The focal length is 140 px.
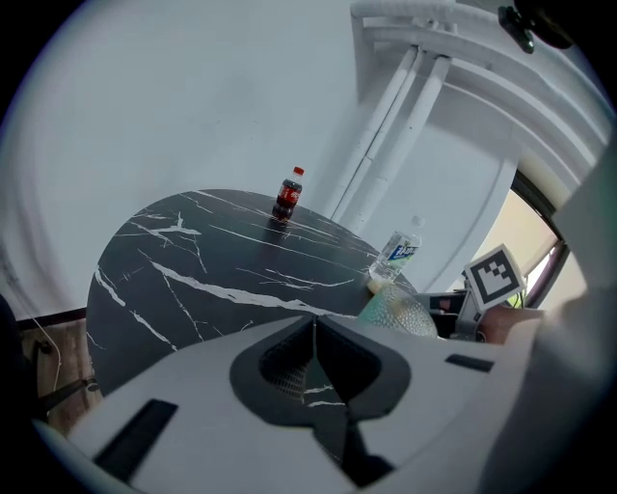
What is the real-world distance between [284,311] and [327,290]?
0.097 meters

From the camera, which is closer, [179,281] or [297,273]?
[179,281]

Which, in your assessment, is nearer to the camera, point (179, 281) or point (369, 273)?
point (179, 281)

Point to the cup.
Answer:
[399,312]

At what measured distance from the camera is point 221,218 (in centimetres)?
29.6

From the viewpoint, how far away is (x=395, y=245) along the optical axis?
0.322 metres

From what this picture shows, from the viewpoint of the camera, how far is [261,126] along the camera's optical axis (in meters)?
0.535

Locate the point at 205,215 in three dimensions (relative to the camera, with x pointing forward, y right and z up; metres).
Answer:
(0.277, -0.229, 0.065)

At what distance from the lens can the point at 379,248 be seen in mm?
865

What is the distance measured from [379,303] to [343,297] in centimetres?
12.6

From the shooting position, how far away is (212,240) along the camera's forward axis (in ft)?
0.744

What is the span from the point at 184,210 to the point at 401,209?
0.964m

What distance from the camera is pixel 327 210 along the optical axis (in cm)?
83.2

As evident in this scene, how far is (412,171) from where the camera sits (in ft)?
2.260

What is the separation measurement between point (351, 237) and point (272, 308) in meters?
0.511

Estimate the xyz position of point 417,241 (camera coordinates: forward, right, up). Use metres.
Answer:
(0.303, 0.260, 0.008)

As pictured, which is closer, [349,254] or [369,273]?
[369,273]

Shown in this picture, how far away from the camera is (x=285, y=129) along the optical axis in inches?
24.44
